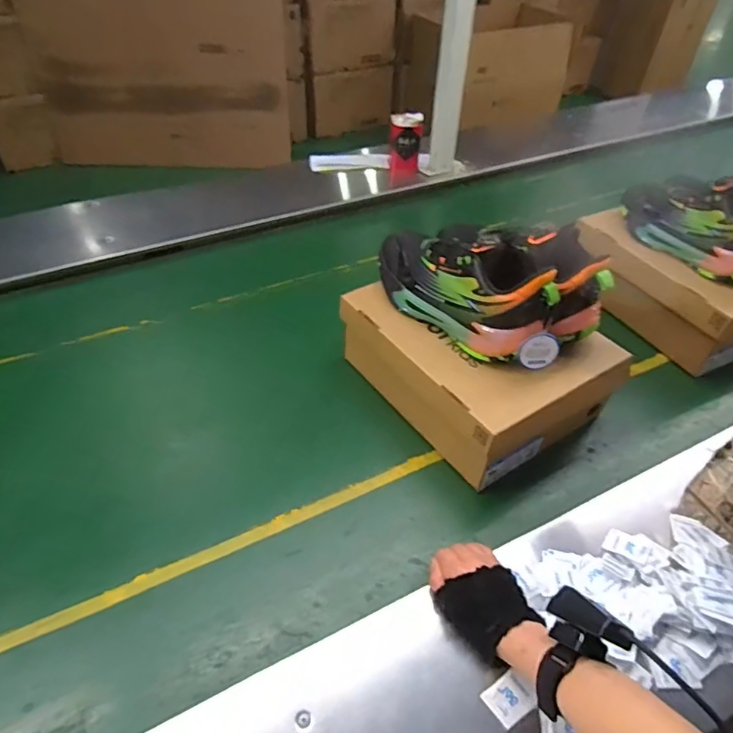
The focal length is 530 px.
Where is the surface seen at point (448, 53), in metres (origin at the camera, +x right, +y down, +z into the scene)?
(0.168, -0.628, 1.140)

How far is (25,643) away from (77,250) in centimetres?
96.4

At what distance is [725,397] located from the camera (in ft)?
2.698

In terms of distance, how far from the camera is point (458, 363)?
677 mm

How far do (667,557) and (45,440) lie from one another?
94.1cm

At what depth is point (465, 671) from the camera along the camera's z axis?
486 millimetres

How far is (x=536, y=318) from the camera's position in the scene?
645mm

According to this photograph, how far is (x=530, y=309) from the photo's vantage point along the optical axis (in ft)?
2.110

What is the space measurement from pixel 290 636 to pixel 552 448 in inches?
17.20

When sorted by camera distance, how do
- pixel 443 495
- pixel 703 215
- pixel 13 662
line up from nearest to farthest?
pixel 13 662 < pixel 443 495 < pixel 703 215

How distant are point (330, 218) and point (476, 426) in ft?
2.389

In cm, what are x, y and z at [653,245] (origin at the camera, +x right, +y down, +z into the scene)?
(47.4, -19.4, 90.0)

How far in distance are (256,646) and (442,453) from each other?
33.0 cm

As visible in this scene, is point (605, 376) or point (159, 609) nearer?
point (159, 609)

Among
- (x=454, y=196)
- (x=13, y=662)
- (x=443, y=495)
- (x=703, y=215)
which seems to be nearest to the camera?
(x=13, y=662)

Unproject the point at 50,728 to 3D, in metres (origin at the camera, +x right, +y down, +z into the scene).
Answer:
(-0.299, 0.344, 0.471)

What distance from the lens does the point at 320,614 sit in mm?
558

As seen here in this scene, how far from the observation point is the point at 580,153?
140.6 centimetres

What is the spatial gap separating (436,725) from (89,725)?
328 millimetres

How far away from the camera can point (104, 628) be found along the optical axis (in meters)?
0.540

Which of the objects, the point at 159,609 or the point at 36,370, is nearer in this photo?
the point at 159,609

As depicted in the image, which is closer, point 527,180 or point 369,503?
point 369,503

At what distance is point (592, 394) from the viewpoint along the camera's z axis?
688 millimetres
